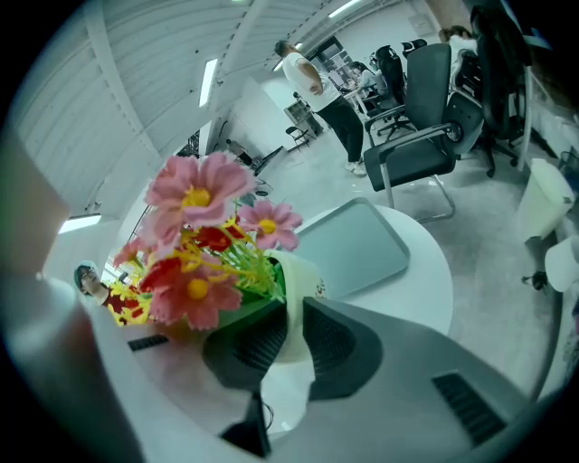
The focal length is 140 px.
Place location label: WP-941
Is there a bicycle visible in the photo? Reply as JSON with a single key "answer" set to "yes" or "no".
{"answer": "no"}

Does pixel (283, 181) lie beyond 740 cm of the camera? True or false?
false

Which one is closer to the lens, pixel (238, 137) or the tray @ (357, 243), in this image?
the tray @ (357, 243)

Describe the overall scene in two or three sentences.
A wide-angle view from a gripper shows its dark fingers around a white container of pink, red and yellow flowers, above a round white table with a grey tray on it. Behind the table is an office-like room with a pale floor, black chairs and a white bin. Several people are around the room, including one standing in a white top and dark trousers.

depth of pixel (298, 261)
approx. 11.6 cm

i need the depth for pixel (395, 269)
approx. 21.3 cm

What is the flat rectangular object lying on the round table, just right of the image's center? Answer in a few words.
A grey tray

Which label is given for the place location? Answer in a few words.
WP-941

